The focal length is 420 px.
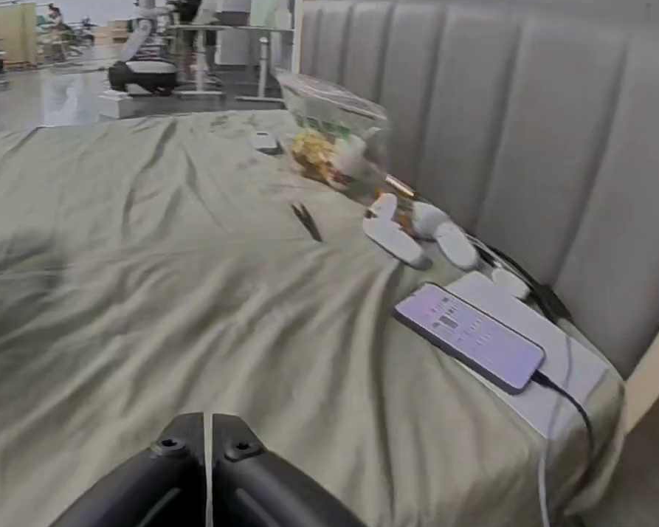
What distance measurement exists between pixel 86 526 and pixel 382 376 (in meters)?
0.338

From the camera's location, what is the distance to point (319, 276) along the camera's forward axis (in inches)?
19.49

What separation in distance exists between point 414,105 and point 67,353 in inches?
26.16

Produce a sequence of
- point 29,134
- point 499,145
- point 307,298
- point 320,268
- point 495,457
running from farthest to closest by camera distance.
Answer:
point 29,134, point 499,145, point 320,268, point 307,298, point 495,457

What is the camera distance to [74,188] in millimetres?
601

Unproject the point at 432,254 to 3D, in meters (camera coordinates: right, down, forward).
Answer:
(0.144, -0.012, 0.582)

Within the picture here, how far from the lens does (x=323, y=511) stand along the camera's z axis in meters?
0.070

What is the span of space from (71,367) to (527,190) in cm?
57.5

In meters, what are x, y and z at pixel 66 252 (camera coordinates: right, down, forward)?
(-0.323, -0.011, 0.447)

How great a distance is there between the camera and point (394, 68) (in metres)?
0.747

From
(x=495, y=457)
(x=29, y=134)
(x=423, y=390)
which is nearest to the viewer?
(x=495, y=457)

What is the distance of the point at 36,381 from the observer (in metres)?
0.283

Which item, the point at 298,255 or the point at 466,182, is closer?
the point at 298,255

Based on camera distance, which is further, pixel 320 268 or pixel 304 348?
pixel 320 268

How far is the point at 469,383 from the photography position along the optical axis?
38.4 cm

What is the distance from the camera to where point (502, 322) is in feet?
1.476

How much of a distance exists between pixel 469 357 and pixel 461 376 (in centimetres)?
2.3

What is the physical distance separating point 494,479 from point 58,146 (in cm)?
98.7

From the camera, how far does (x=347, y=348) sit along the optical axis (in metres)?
0.399

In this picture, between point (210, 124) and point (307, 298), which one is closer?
point (307, 298)

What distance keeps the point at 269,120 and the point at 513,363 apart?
0.925 metres

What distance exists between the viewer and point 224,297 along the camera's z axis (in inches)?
17.08

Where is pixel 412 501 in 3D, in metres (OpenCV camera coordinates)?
(0.068, 0.168, 0.273)
